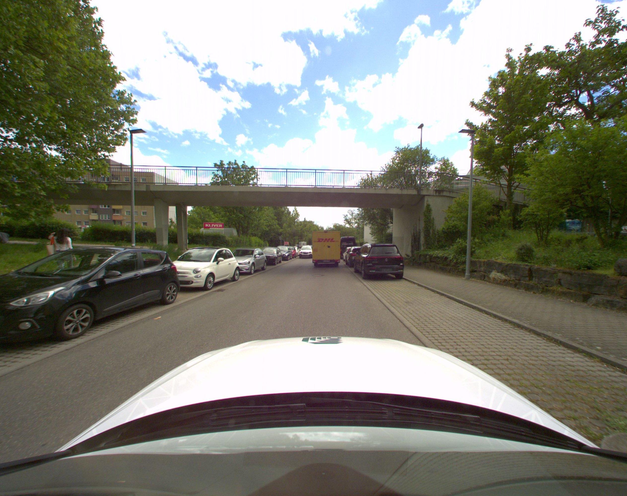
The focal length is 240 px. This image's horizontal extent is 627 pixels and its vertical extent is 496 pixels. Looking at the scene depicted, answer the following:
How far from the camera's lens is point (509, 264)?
827 centimetres

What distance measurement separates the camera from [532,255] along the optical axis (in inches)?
318

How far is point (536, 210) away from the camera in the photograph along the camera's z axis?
815 cm

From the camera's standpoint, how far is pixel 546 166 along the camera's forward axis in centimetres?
757

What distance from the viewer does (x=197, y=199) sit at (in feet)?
54.6

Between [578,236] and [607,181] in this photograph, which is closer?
[607,181]

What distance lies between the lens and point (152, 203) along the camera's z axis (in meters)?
19.4

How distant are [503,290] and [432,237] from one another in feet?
34.6

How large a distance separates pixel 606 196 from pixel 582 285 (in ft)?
10.2

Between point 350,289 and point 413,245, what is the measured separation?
11925 mm

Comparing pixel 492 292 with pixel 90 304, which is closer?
pixel 90 304

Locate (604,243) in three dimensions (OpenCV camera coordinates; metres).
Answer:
(8.94, -0.14, 7.21)

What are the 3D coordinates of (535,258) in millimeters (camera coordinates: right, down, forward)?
(7480, 338, 7959)

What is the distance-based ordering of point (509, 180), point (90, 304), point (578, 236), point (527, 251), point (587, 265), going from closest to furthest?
point (90, 304) → point (587, 265) → point (527, 251) → point (578, 236) → point (509, 180)

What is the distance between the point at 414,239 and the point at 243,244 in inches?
841

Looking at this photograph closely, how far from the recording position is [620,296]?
16.8 feet

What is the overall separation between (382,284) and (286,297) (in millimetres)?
3994

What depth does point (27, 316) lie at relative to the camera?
3.66 meters

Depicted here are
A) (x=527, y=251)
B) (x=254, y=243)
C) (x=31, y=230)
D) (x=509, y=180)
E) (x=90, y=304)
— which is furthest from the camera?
(x=254, y=243)

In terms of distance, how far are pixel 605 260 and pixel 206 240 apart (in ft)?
84.6

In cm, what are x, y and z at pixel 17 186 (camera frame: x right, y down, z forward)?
(-1124, -232, 940)

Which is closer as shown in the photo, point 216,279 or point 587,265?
point 587,265

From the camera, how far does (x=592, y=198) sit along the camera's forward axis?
7.42 metres
